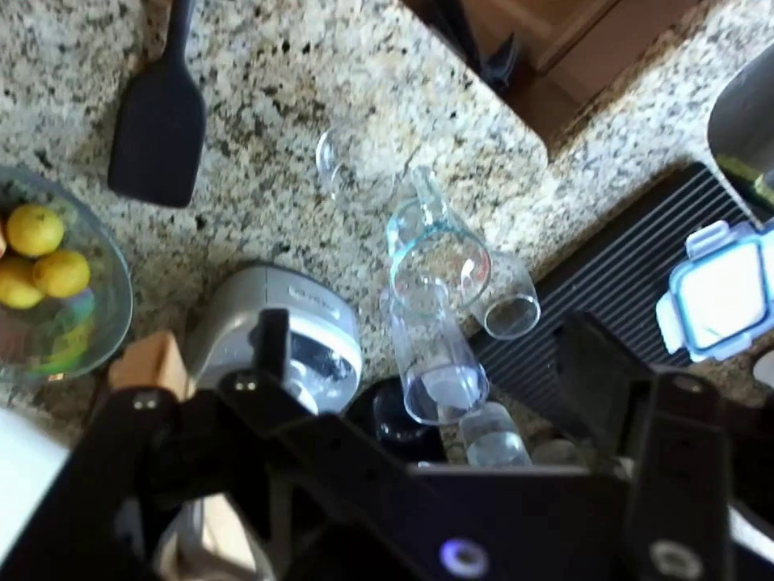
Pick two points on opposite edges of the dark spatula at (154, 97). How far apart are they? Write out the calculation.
True span ≈ 8.2 cm
Edges: (125, 92), (204, 107)
Span in pixels = sqrt((204 - 125)^2 + (107 - 92)^2) = 80 px
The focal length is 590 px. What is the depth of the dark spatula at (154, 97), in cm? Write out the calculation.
Distance = focal length * true span / span in pixels = 590 * 8.2 / 80 = 60.5 cm
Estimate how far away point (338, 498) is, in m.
0.082
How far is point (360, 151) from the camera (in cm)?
69.0
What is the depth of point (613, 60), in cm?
71.9
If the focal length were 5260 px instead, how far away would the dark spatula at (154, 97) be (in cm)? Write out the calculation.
Distance = focal length * true span / span in pixels = 5260 * 8.2 / 80 = 539.1 cm
